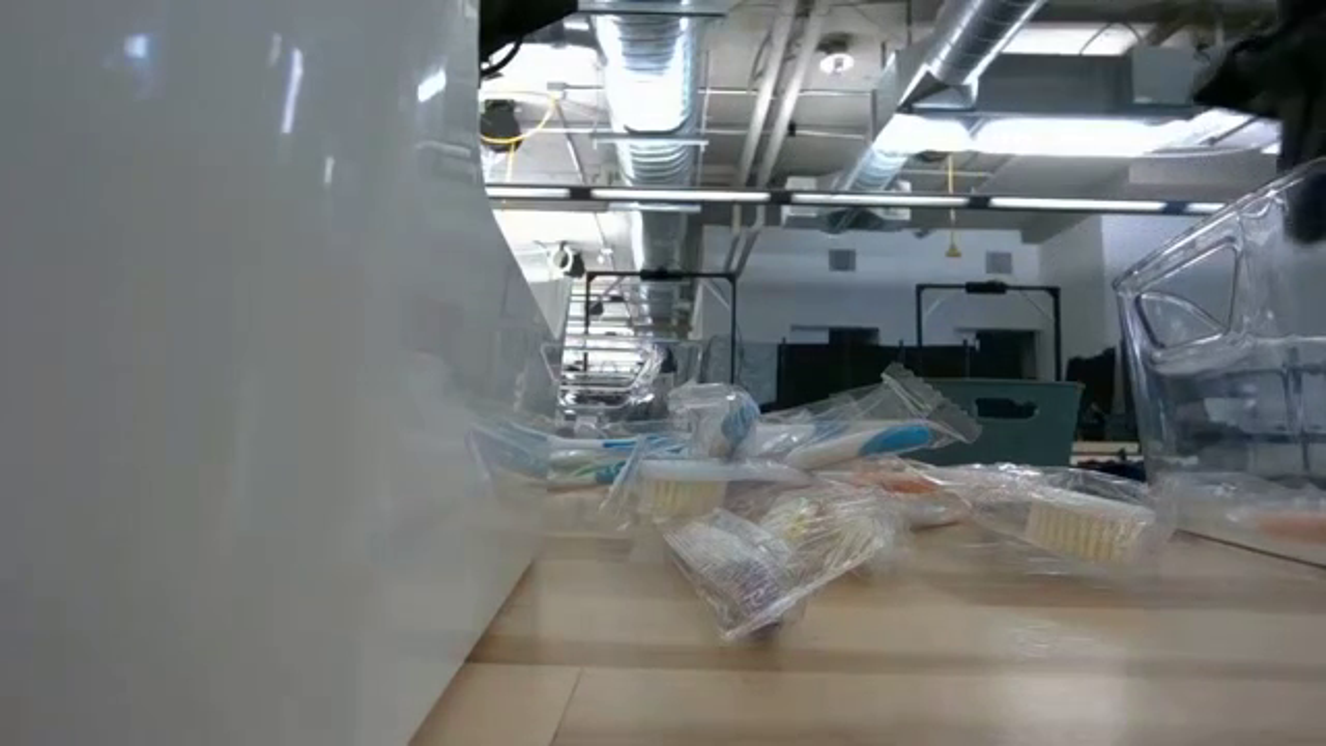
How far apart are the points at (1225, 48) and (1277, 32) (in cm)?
1.8
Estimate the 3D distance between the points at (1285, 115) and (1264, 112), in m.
0.010
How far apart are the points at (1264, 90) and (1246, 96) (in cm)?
0.7
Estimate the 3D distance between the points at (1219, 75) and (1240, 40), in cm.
1.5
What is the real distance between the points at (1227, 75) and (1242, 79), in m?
0.033
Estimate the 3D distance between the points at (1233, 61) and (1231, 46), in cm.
0.9
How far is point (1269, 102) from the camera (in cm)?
31.8
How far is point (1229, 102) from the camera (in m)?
0.324
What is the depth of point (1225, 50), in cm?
30.5
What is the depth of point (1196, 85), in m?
0.322
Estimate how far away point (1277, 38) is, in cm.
29.1
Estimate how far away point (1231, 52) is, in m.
0.297
